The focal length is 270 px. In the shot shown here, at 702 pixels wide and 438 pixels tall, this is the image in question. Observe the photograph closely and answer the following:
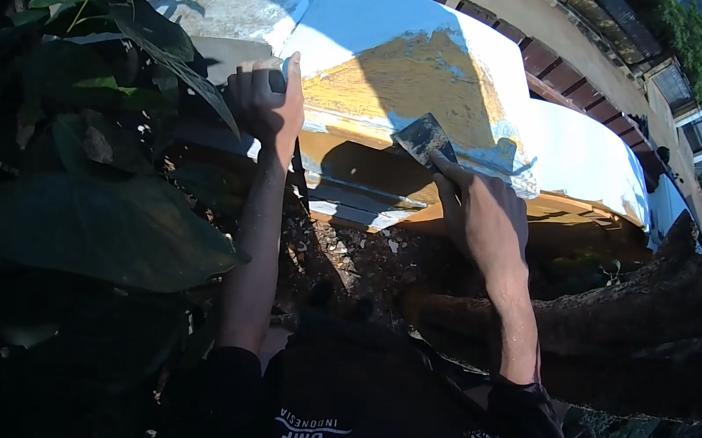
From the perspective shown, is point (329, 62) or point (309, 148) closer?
point (329, 62)

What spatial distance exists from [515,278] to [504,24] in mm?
676

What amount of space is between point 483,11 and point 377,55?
463mm

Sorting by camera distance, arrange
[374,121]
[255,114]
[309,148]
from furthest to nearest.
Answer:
[309,148] → [374,121] → [255,114]

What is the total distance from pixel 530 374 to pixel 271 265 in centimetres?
37.5

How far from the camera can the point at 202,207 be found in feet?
0.960

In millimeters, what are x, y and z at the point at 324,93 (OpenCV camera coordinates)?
(-37, -168, 337)

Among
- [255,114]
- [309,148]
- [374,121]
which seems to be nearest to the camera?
[255,114]

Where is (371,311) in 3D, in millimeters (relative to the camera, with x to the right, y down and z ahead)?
(106, 503, 1405)

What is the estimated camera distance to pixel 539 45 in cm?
48.2

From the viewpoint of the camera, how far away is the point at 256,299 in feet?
1.029

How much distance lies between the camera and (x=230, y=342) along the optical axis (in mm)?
277

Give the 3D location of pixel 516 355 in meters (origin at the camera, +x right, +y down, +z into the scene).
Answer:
(0.195, 0.169, 0.252)

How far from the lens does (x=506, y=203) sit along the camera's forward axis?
0.241 m

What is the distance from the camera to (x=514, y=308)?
0.761 feet

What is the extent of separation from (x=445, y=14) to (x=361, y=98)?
0.185 m

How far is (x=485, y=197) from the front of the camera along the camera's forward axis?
240 mm

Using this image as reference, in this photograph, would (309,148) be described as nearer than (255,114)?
No

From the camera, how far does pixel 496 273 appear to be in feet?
0.748

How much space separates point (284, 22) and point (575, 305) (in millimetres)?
622

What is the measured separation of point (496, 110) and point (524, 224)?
195mm

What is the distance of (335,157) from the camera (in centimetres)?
60.0

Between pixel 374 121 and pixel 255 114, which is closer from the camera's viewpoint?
pixel 255 114
